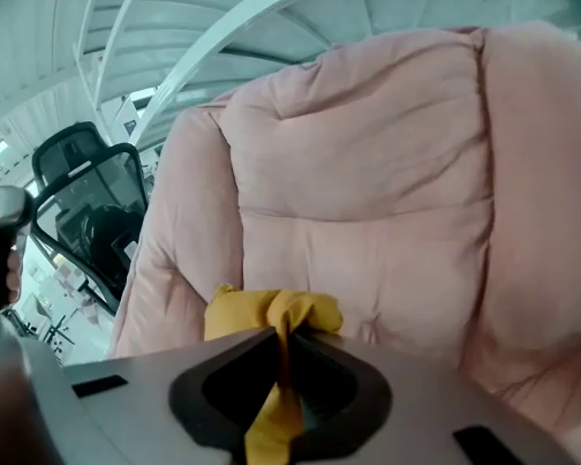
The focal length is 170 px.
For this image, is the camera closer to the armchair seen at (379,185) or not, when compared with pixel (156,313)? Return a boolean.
true
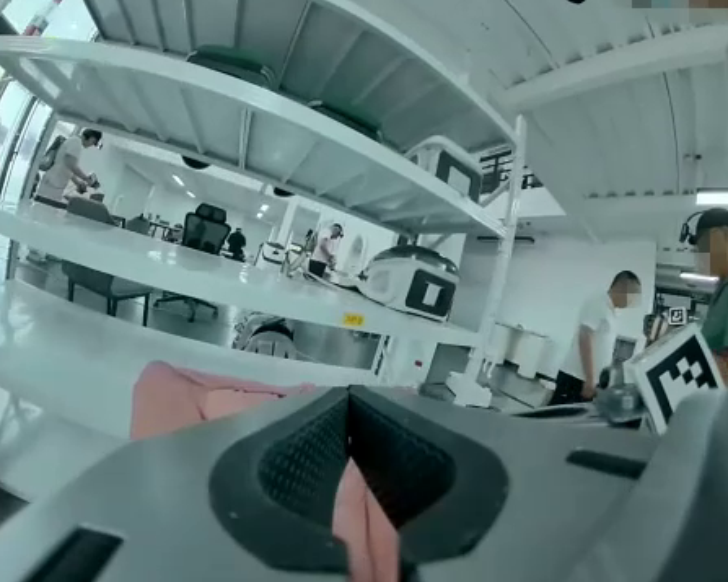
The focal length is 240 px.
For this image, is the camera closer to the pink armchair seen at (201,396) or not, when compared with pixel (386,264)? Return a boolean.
true
